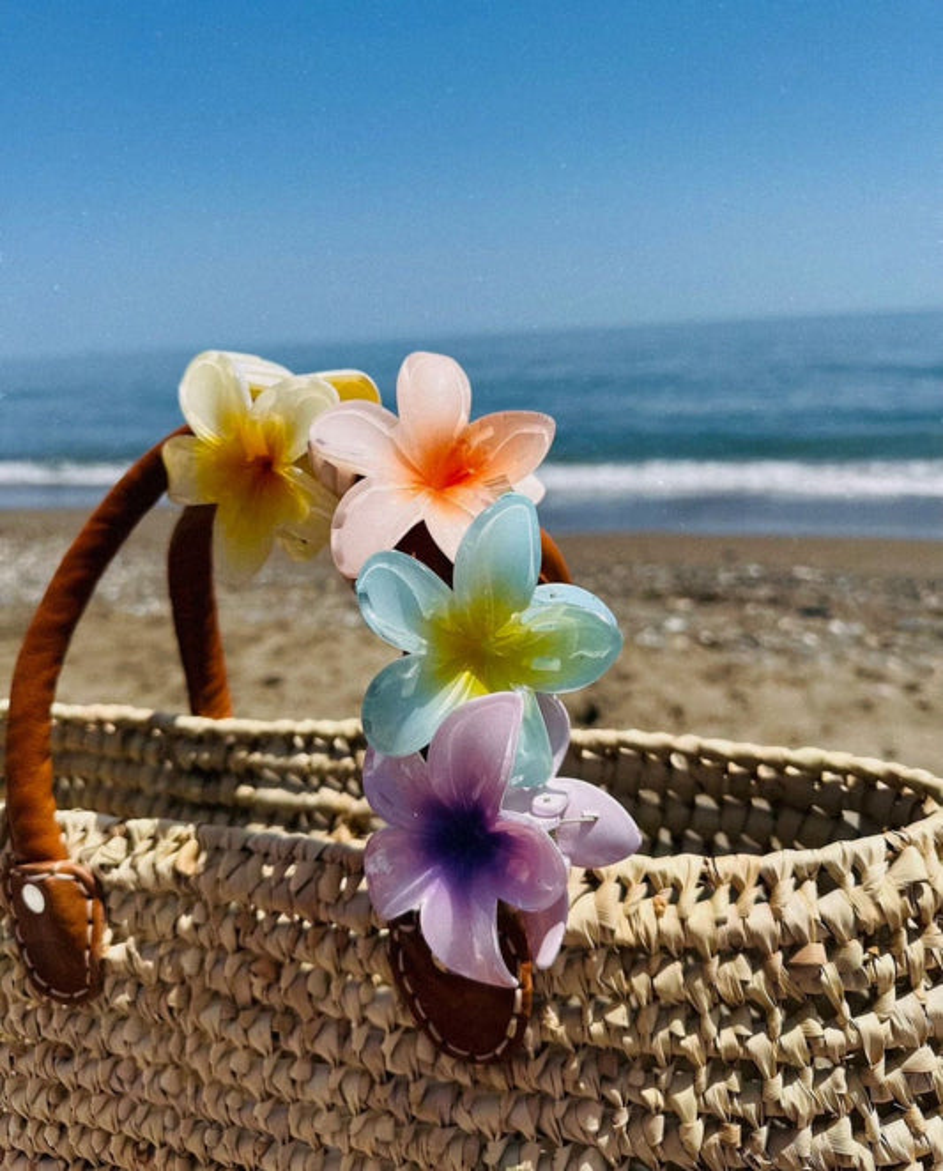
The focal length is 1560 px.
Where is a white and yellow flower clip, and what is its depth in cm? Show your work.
Location: (257, 455)
Edge pixels: (250, 575), (257, 358)
Apparent size = √((257 − 250)² + (575 − 358)²) = 217 px
Physical size ≈ 7.4 cm
Depth = focal length × physical size / apparent size = 1560 × 7.4 / 217 = 53.2 cm
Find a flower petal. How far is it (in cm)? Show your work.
Location: (499, 561)
Edge pixels: (485, 621), (517, 496)
Apparent size = √((517 − 485)² + (621 − 496)²) = 129 px
Physical size ≈ 3.7 cm
Depth = focal length × physical size / apparent size = 1560 × 3.7 / 129 = 44.7 cm
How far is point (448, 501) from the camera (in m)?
0.485
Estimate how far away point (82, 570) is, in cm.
54.3
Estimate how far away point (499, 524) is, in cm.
44.7
